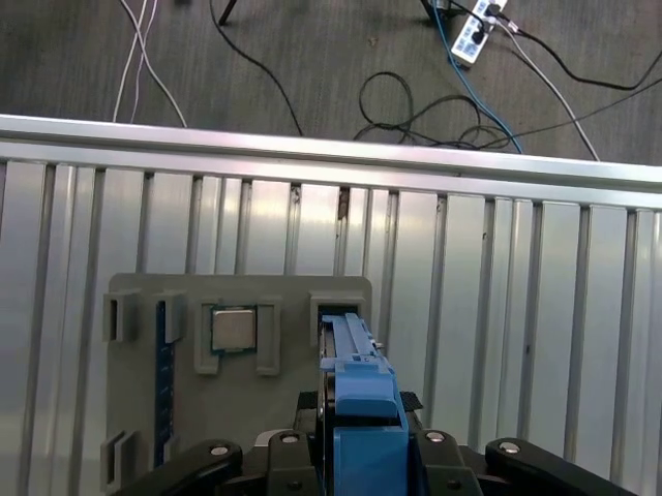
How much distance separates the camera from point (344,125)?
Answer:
Its depth is about 46.7 in.
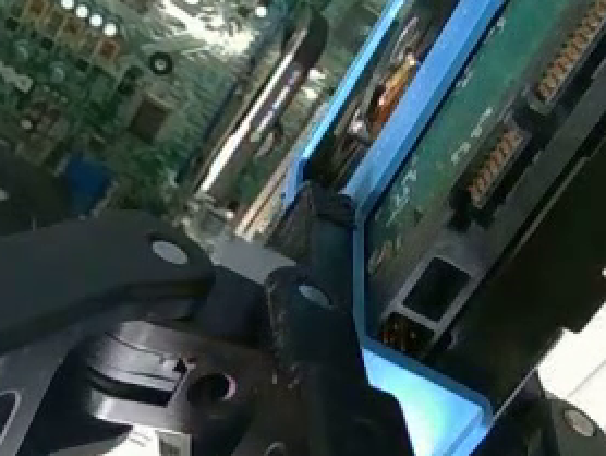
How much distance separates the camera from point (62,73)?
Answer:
Its depth is about 16.9 in.
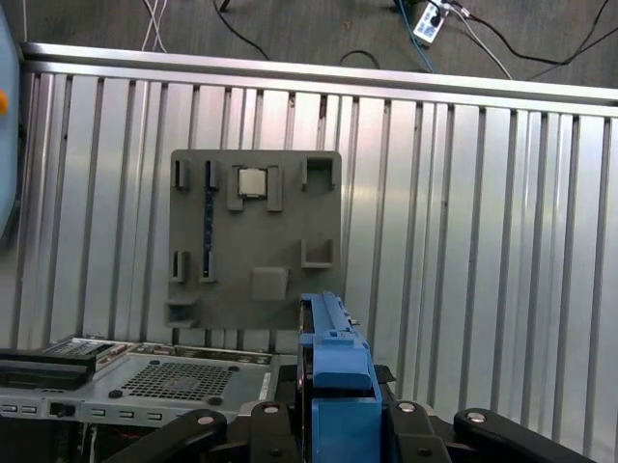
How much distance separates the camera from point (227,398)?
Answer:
Its depth is about 12.7 in.
